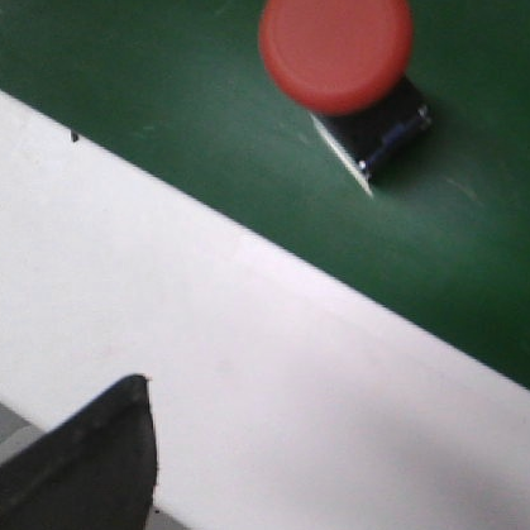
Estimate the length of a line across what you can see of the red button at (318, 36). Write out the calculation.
True size ≈ 3.7 cm
Edges: (259, 36), (411, 36)
Apparent size = 411 - 259 = 152 px
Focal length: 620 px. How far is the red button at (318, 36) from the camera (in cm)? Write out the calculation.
Depth = focal length · true size / apparent size = 620 · 3.7 / 152 = 15.1 cm
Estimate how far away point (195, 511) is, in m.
0.291
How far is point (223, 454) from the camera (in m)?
0.291
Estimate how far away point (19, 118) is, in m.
0.317
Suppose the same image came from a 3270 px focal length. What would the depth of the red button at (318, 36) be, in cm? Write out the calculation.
Depth = focal length · true size / apparent size = 3270 · 3.7 / 152 = 79.6 cm
